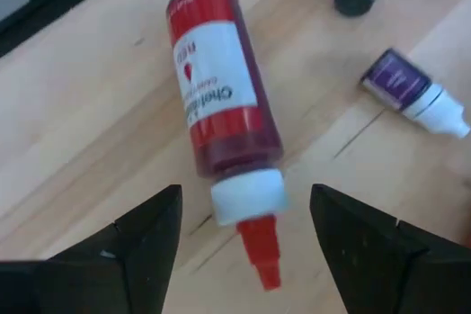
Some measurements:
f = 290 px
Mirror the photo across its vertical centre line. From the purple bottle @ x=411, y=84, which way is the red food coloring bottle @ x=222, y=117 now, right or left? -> right
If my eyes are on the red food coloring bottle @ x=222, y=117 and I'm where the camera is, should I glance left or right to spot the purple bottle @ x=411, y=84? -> right
